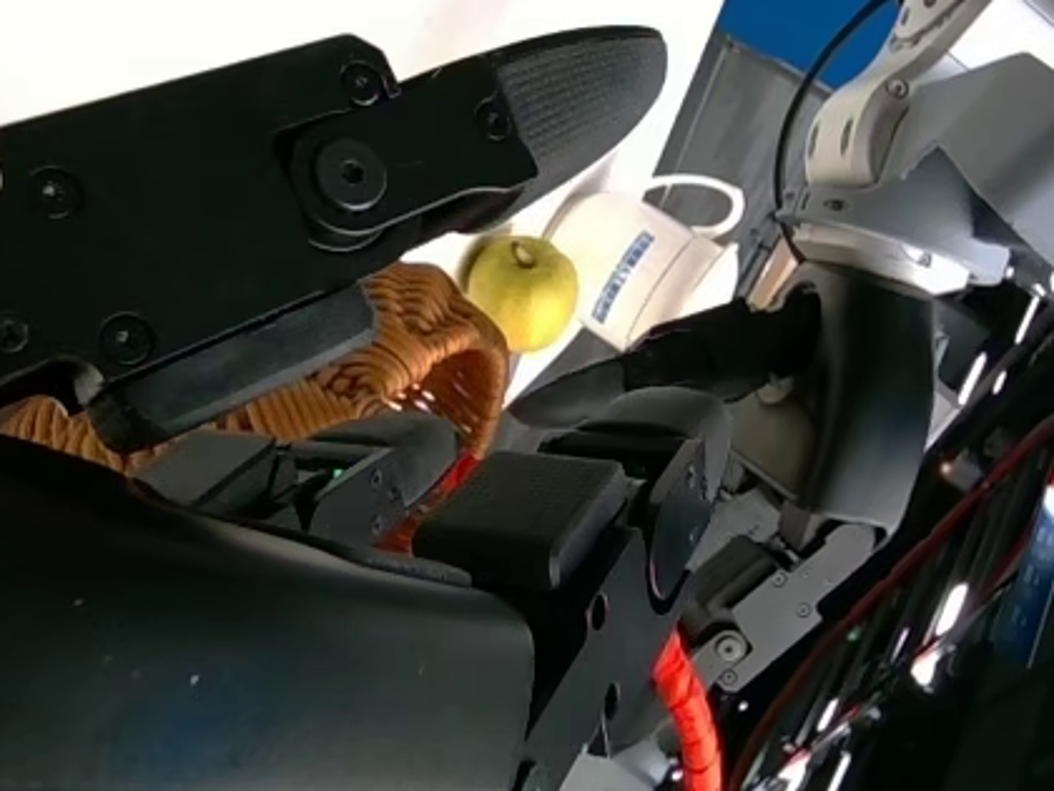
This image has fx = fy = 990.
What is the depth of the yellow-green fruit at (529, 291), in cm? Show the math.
Actual span ≈ 5.7 cm
Edges: (490, 244), (562, 331)
Apparent span = √((562 − 490)² + (331 − 244)²) = 113 px
Distance = focal length × actual span / apparent span = 990 × 5.7 / 113 = 49.9 cm
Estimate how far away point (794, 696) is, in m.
5.12
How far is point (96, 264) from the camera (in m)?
0.07
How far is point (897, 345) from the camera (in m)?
0.30
